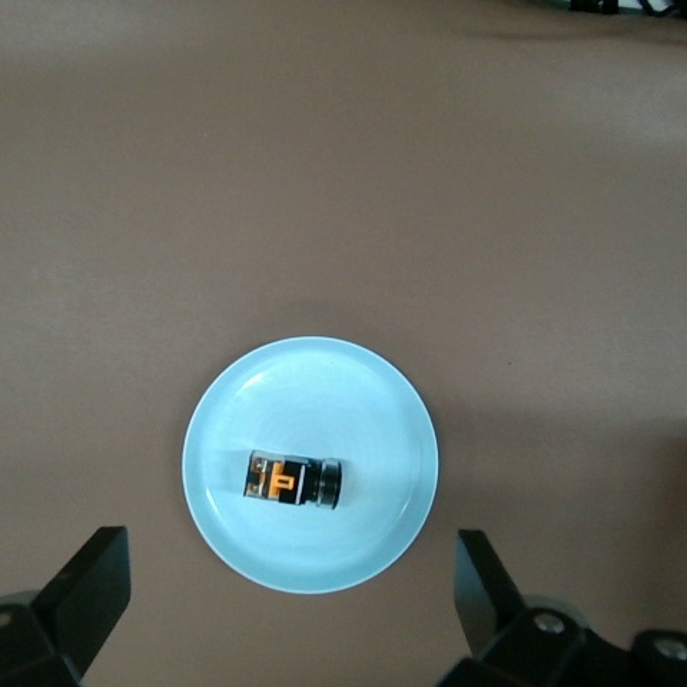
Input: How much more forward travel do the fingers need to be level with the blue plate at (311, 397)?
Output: 0.257 m
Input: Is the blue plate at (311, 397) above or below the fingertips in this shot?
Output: above
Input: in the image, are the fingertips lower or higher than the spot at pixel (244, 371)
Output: lower
